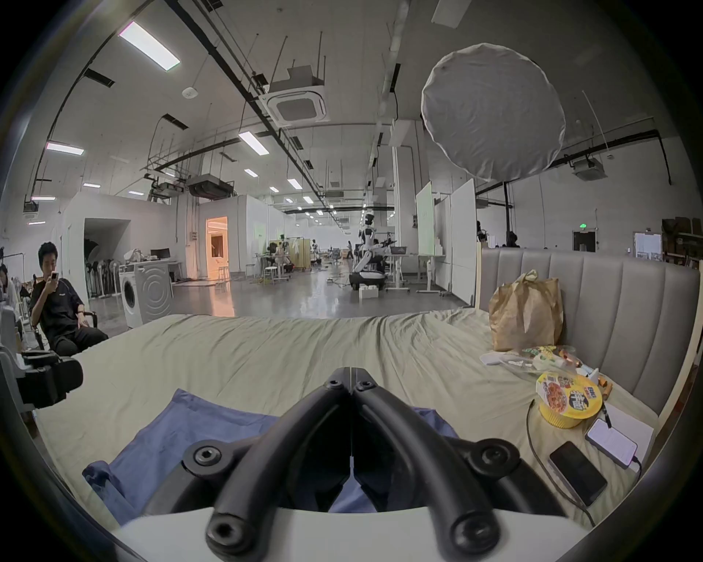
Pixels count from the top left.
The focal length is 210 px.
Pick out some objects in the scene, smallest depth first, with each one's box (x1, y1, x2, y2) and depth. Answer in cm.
1. white partition board: [450, 179, 476, 304], 268.6 cm
2. white partition board: [416, 182, 435, 255], 396.0 cm
3. white ceiling air conditioner: [185, 174, 237, 200], 522.9 cm
4. white ceiling air conditioner: [325, 190, 344, 201], 733.5 cm

